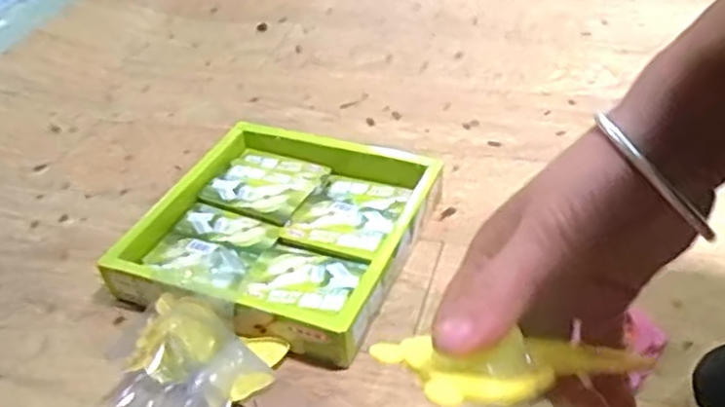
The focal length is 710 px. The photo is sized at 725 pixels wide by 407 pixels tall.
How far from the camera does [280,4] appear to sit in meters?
0.95

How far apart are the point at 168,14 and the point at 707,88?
2.668 feet

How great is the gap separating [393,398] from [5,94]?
562 mm

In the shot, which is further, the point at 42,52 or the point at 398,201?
the point at 42,52

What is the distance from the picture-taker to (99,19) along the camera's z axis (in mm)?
922

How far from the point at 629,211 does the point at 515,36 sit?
2.111 ft

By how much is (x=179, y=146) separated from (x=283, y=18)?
0.28 metres

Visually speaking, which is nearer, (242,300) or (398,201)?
(242,300)

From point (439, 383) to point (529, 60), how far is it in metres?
0.64

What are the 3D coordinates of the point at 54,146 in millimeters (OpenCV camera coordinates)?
(-315, -58, 725)

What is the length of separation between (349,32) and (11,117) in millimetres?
403

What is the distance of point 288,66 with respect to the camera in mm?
830

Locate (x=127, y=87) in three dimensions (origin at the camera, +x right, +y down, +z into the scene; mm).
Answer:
(-270, -134, 814)

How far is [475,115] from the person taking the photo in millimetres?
737

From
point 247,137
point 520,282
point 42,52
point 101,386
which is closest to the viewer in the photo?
point 520,282

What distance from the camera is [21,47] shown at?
82.4cm

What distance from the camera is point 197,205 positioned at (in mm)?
612

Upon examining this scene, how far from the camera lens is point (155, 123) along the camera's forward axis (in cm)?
75.4

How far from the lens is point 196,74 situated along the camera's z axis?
83.0 centimetres

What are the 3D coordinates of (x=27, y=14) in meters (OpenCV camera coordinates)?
(-0.431, -0.244, 0.912)

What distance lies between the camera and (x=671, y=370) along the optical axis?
46.8 centimetres

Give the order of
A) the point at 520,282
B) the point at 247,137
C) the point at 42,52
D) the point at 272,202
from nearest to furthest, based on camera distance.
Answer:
the point at 520,282 → the point at 272,202 → the point at 247,137 → the point at 42,52

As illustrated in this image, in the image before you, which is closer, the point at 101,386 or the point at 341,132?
the point at 101,386
